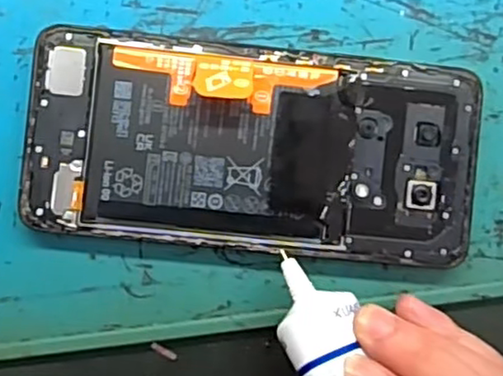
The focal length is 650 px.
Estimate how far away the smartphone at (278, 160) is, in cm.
23.7
